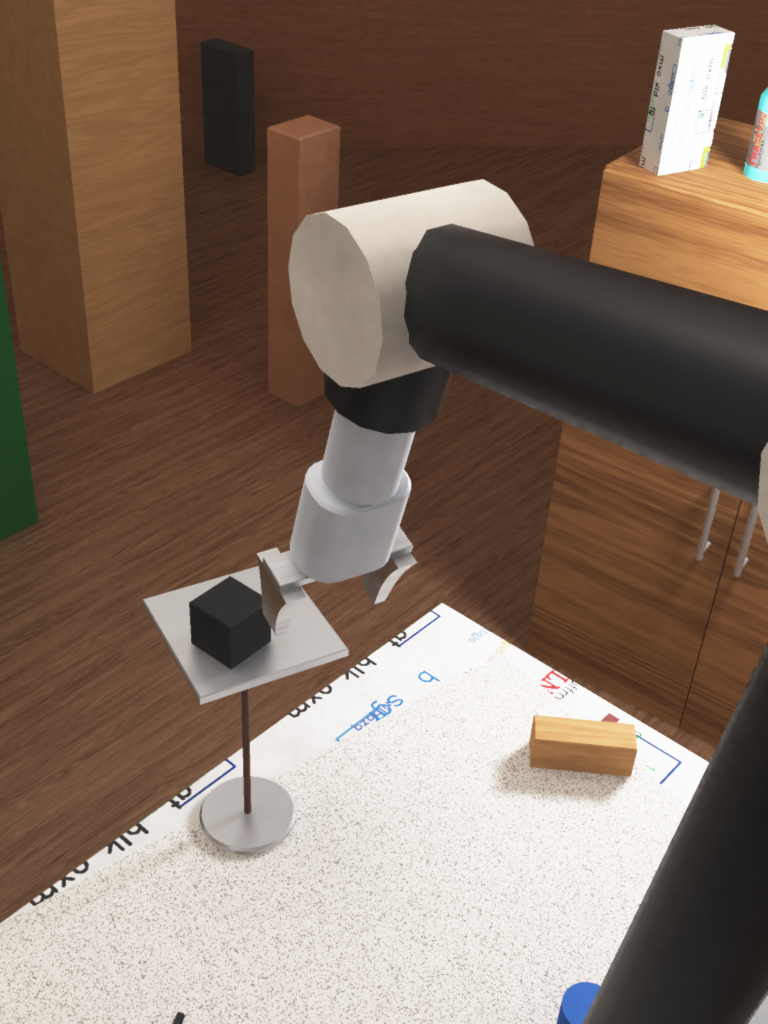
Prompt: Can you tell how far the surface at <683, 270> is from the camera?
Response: 164.9 cm

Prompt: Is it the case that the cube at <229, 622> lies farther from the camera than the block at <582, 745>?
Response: No

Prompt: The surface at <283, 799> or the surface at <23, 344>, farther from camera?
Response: The surface at <23, 344>

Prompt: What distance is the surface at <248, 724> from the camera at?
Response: 101.3 cm

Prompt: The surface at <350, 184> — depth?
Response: 390.3 cm

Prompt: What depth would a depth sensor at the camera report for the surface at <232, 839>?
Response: 105.4 cm

